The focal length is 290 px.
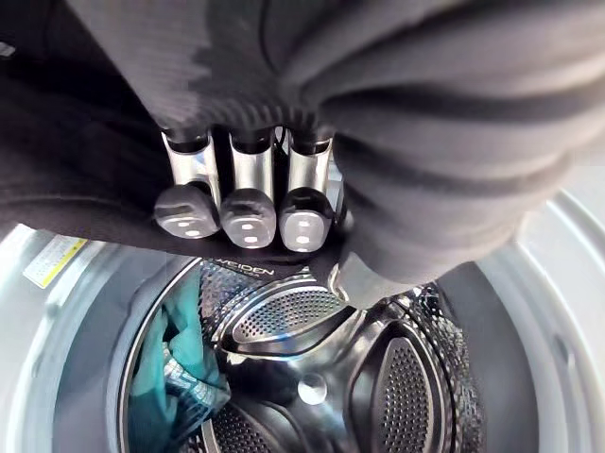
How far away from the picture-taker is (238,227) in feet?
0.298

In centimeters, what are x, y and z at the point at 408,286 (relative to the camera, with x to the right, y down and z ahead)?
(3.5, 1.8, 10.2)

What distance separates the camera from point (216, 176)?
0.093 metres

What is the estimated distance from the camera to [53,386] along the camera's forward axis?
0.616 feet

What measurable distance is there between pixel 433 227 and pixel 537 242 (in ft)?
0.480

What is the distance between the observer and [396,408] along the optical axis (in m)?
0.562

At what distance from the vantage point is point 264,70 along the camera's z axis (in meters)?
0.063

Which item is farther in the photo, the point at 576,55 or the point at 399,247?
the point at 399,247

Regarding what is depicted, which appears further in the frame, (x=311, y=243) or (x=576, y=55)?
(x=311, y=243)

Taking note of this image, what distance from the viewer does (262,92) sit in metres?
0.070

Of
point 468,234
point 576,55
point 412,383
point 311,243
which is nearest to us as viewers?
point 576,55

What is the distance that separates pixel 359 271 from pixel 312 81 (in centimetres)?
6.2

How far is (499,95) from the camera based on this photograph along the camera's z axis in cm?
4.9

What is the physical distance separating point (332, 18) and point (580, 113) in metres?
0.046

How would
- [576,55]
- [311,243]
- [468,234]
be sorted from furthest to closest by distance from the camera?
[311,243] → [468,234] → [576,55]

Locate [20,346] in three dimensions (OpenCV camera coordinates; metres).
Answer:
(-0.184, 0.071, 0.181)

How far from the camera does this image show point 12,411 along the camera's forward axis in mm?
168

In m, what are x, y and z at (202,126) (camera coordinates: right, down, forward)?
(-0.031, -0.031, 0.083)

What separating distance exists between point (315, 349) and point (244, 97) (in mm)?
626

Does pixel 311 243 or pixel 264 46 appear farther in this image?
pixel 311 243

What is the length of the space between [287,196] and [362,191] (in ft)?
0.092

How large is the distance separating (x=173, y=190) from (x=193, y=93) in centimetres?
3.0

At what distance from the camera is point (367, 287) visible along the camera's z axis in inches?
4.24
